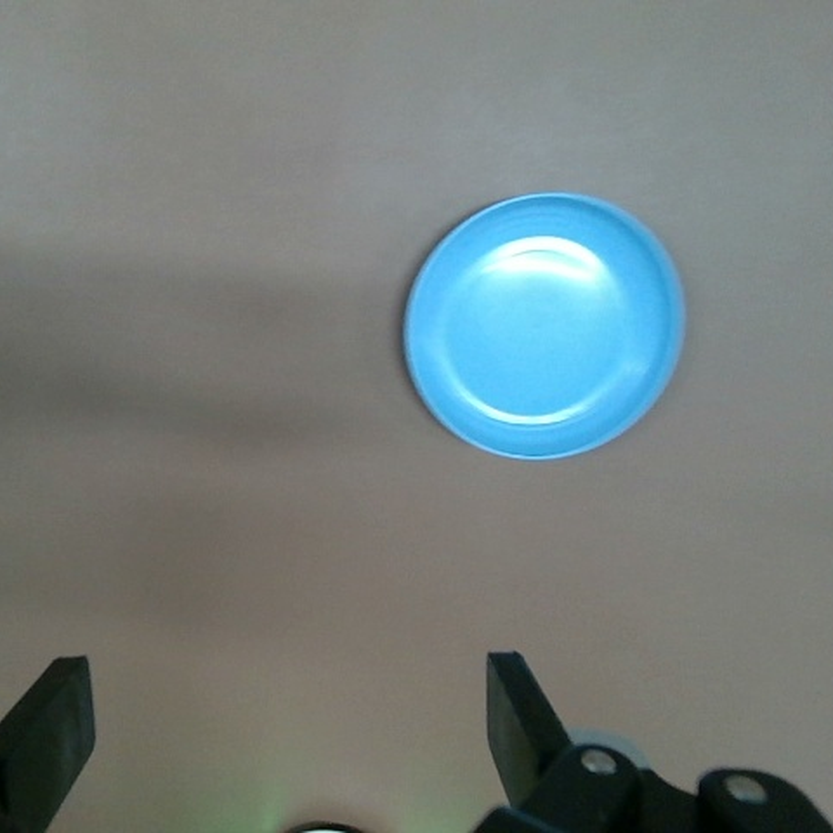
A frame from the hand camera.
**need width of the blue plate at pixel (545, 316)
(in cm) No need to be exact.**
20 centimetres

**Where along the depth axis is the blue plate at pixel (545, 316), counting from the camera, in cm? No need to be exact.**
51 centimetres

